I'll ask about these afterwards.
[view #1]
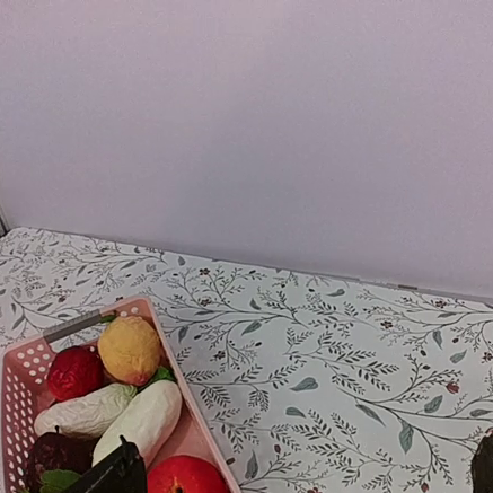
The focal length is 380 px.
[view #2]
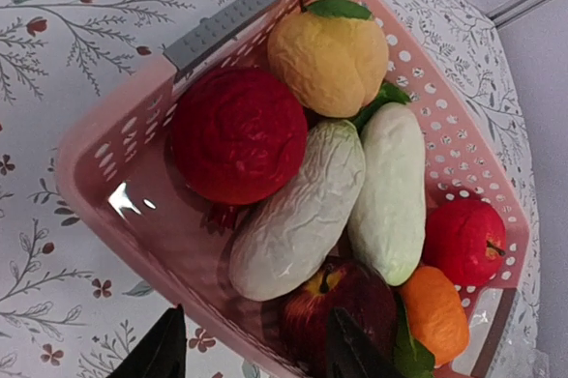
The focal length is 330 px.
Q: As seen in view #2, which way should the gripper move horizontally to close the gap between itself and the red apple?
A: right
